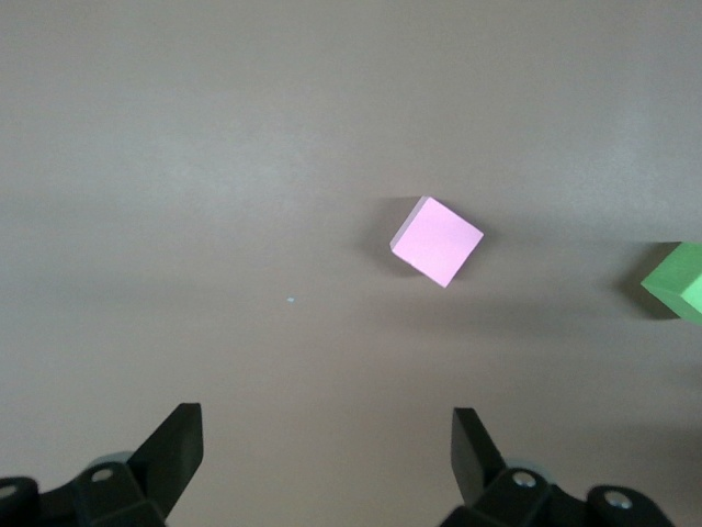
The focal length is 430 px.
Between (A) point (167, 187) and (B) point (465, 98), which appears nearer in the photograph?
(B) point (465, 98)

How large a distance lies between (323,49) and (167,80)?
0.534 feet

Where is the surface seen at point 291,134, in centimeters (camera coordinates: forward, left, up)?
(43.5, 6.5, 13.7)

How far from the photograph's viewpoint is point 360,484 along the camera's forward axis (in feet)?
1.627

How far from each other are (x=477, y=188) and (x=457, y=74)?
0.114 metres

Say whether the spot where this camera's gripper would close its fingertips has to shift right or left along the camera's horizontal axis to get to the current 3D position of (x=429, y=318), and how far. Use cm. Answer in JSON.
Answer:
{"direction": "right", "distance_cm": 9.1}

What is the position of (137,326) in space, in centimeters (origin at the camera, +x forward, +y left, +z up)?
(47.8, 24.5, -6.6)

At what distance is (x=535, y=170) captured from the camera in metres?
0.429

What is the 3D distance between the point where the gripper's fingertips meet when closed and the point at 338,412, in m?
0.334

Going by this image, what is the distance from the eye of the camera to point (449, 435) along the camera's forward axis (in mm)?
480

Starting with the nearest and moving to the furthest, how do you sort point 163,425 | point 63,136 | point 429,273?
point 163,425 < point 429,273 < point 63,136

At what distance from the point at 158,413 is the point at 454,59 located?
50.4 cm

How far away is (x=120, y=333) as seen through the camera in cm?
48.0

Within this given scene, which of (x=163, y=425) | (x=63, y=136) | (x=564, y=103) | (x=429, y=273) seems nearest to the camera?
(x=163, y=425)

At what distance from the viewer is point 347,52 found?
1.376 ft

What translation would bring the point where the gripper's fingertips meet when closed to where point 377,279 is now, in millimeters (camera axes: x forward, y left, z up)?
(290, -35, 50)

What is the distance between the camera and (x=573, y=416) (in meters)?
0.469

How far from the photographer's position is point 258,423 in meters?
0.489

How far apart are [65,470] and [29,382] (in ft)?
0.383

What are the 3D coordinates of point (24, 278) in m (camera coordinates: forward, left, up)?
(0.475, 0.372, -0.011)

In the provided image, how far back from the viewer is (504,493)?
100 millimetres

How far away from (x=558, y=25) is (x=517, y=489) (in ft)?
1.469

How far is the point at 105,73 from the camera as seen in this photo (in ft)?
1.423

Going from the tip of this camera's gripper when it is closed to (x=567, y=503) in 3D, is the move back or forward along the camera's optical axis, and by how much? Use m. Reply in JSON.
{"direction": "back", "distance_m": 0.061}

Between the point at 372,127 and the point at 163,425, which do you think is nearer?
the point at 163,425

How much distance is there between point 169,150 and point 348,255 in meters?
0.217

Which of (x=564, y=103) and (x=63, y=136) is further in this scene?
(x=63, y=136)
